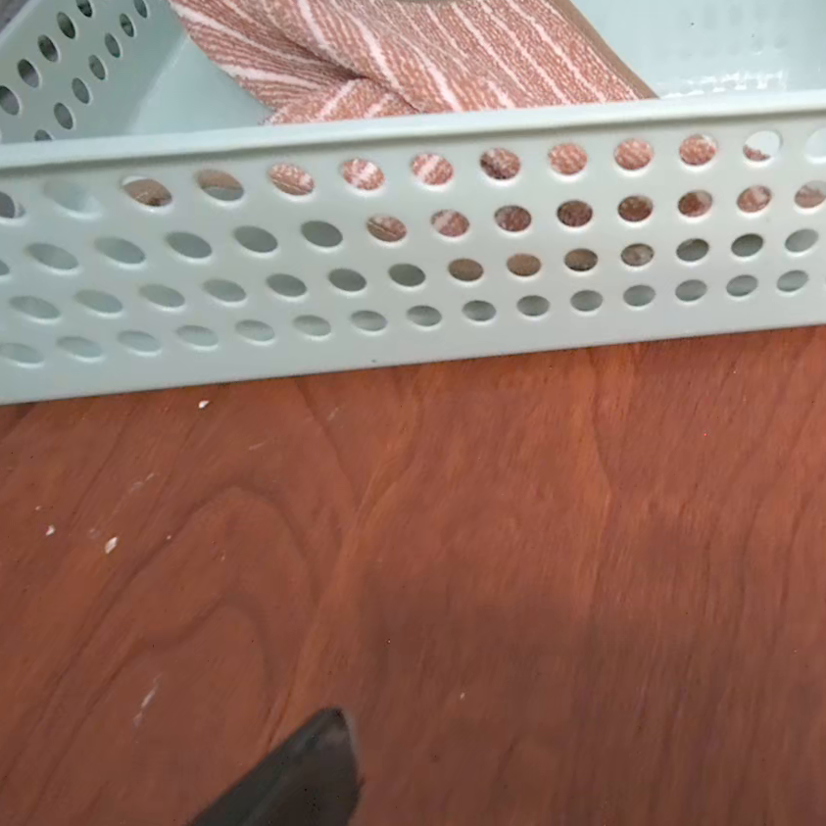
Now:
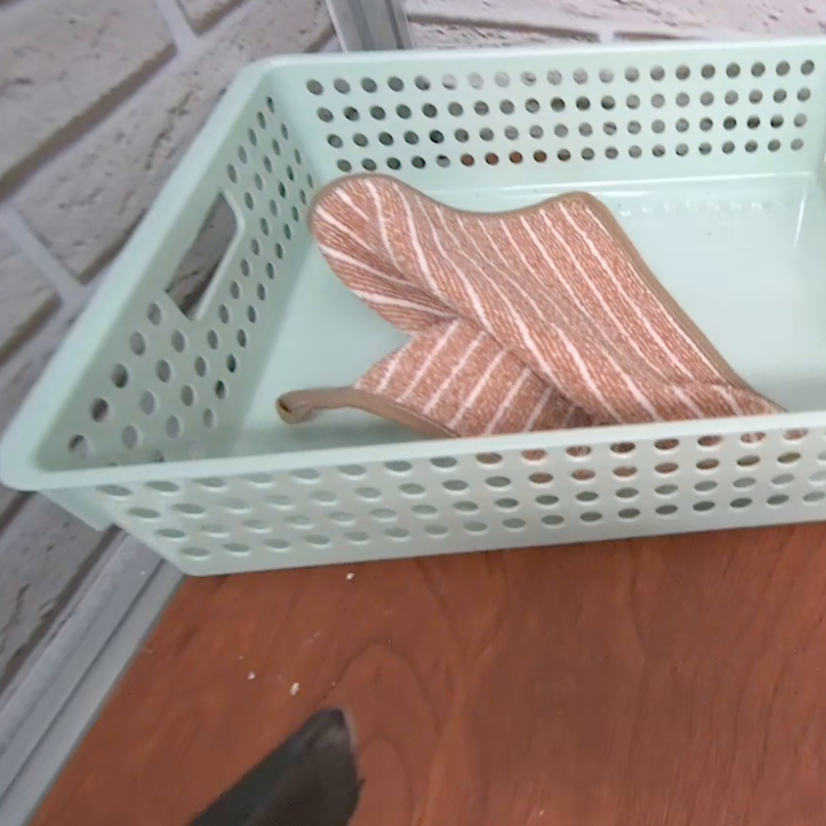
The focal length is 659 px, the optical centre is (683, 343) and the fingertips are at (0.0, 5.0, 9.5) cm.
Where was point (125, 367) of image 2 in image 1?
out of view
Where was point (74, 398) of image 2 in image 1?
out of view
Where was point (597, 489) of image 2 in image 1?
[536, 249]
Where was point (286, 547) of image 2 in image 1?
[97, 353]
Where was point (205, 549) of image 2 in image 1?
out of view
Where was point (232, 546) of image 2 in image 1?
[12, 349]
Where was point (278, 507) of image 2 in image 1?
[55, 271]
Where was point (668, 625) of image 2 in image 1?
[645, 451]
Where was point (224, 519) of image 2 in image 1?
out of view
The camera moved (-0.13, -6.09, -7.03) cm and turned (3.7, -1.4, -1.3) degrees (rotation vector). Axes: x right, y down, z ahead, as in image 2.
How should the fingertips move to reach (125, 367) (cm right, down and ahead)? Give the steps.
Same point in image 1: out of view, so can't triangulate
Depth by eye ~ 23.8 cm
Right of the camera = (x - centre x) * depth / focal length = (125 - 683) * 23.8 / 659 = -20.2 cm
Down from the camera = (y - centre y) * depth / focal length = (367 - 343) * 23.8 / 659 = 0.9 cm
Offset = (right, down, depth) - fingertips = (-20.2, 0.9, 23.8) - (0.0, 5.0, 9.5) = (-20.2, -4.1, 14.3) cm
Is that point where the fingertips would close? no
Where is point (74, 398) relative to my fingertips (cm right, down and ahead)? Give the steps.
Same point in image 1: out of view, so can't triangulate
Depth by eye ~ 21.6 cm
Right of the camera = (x - centre x) * depth / focal length = (74 - 683) * 21.6 / 659 = -20.0 cm
Down from the camera = (y - centre y) * depth / focal length = (398 - 343) * 21.6 / 659 = 1.8 cm
Offset = (right, down, depth) - fingertips = (-20.0, 1.8, 21.6) - (0.0, 5.0, 9.5) = (-20.0, -3.2, 12.1) cm
Is that point where the fingertips would close? no
